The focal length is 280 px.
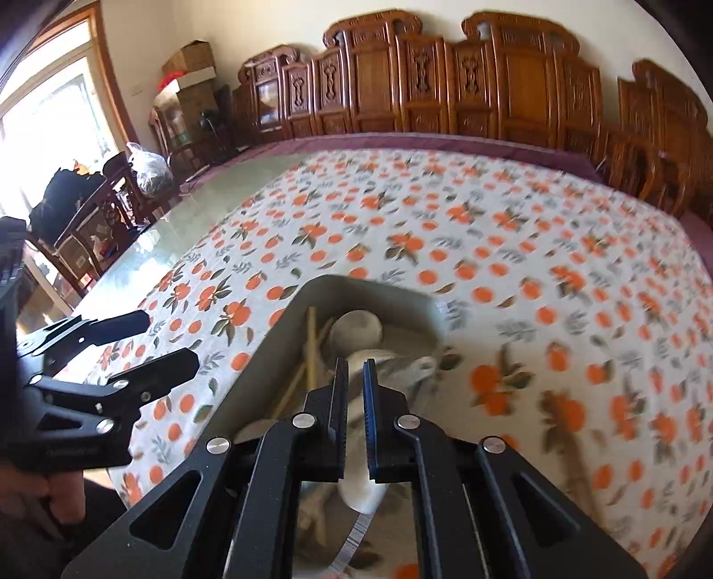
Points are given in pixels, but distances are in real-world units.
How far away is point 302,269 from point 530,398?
28.5cm

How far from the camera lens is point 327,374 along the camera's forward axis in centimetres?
22.4

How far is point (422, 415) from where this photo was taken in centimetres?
19.1

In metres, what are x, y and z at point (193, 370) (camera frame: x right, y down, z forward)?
(-0.089, 0.039, 0.129)

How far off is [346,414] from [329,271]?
24.7 centimetres

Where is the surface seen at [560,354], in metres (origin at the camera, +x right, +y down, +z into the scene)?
(0.187, 0.049, 0.194)

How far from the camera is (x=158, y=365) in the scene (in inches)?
4.25

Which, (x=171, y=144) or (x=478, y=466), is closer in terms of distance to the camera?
(x=478, y=466)

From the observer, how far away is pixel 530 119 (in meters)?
0.779

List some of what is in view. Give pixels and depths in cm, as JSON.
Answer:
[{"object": "tray", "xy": [369, 285], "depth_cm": 22.4}]

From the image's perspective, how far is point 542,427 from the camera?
0.521ft

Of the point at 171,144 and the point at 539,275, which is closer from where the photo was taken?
the point at 539,275

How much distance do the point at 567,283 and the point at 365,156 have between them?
0.521 meters

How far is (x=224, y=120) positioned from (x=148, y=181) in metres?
0.694

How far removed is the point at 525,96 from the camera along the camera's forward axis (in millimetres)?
729

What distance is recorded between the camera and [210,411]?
22.1cm

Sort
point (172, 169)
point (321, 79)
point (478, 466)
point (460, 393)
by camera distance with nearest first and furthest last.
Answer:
point (478, 466), point (460, 393), point (321, 79), point (172, 169)

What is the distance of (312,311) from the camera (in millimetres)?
239
